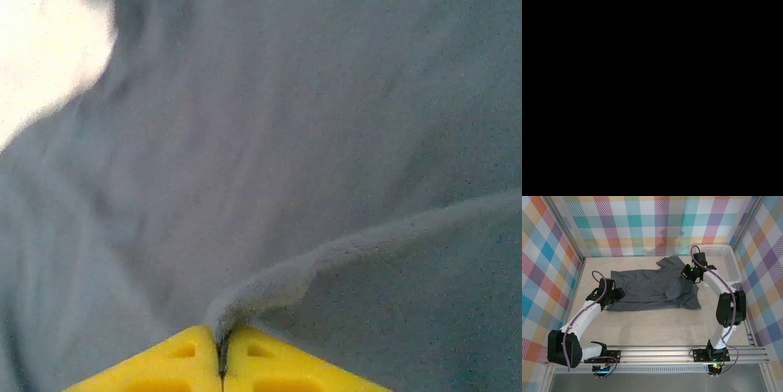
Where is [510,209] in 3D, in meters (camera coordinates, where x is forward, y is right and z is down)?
(0.187, 0.098, 0.005)

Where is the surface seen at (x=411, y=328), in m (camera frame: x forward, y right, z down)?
(0.211, 0.067, 0.059)

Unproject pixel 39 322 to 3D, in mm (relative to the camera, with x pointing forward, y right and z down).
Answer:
(398, -205, 117)

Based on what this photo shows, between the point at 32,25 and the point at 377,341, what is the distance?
0.350m

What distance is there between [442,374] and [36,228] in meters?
0.334

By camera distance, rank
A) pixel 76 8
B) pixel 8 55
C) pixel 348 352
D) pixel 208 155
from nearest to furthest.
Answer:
pixel 348 352 → pixel 208 155 → pixel 76 8 → pixel 8 55

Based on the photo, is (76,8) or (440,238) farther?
(76,8)

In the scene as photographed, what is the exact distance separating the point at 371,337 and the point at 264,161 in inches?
4.08

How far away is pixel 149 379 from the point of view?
0.232 ft

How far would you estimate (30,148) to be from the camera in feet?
1.224

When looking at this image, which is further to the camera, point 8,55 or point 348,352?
point 8,55

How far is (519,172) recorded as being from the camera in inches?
7.37

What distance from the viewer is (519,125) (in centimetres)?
18.5

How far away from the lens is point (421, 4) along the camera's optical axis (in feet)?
0.647

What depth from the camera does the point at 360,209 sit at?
223 millimetres

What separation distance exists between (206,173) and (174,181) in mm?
27

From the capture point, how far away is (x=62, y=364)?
1.263 ft

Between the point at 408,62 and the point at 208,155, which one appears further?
the point at 208,155

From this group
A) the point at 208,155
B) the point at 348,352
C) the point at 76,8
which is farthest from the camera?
the point at 76,8

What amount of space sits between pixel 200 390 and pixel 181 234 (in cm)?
22.5

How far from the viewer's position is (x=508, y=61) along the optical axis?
0.603 ft

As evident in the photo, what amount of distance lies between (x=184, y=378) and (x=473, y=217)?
15.9cm

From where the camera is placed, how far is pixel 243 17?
24.4 centimetres
